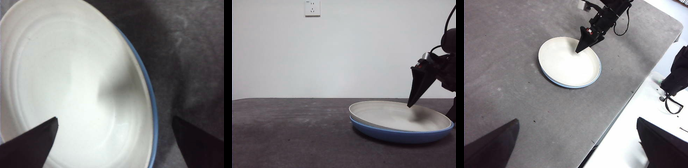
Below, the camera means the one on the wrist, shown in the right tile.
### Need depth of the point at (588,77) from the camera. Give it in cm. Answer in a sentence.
The point at (588,77) has a depth from the camera of 51.2 cm.

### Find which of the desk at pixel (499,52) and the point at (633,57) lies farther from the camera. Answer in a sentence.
Of the desk at pixel (499,52) and the point at (633,57), the more distant from the viewpoint is the point at (633,57).

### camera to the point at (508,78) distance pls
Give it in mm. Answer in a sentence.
The depth of the point at (508,78) is 464 mm.

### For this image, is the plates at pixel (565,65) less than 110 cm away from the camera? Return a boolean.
true

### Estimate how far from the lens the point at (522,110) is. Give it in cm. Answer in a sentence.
Measured from the camera, the point at (522,110) is 42.0 cm away.

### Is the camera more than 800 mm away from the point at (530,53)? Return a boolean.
false

